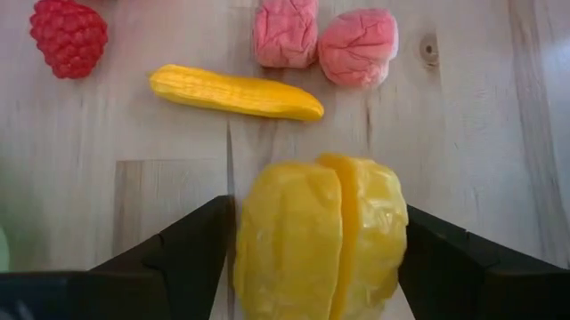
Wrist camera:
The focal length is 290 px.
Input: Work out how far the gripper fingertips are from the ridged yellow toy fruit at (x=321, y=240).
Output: 3.4 centimetres.
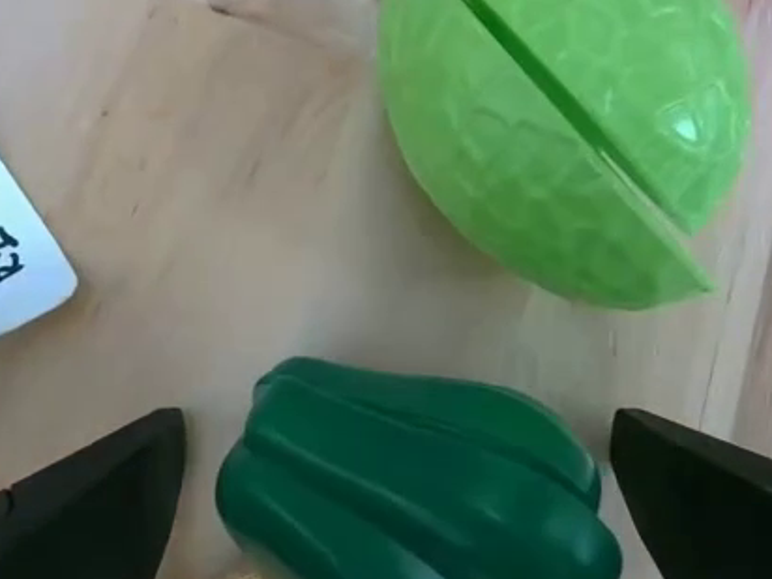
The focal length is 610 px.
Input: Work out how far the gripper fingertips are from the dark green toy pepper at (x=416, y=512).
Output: 3.4 centimetres.
